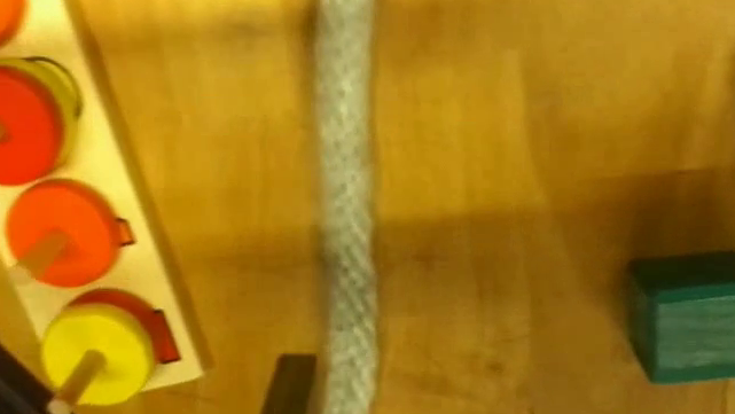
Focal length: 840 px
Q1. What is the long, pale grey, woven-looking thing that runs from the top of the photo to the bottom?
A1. It is a braided rope or cord.

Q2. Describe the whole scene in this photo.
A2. A wooden surface is seen from above, with a pale grey braided rope running down the middle. On the left is a light wooden board with pegs holding red, orange and yellow pieces, and a green block sits at the right edge. The picture is a little blurry.

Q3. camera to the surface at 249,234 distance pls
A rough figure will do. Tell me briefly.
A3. Depth: 30 cm.

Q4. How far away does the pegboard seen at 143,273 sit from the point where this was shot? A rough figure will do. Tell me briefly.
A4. 29 cm, roughly.

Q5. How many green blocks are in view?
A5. Just one

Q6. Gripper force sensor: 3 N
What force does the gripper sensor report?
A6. 3 N

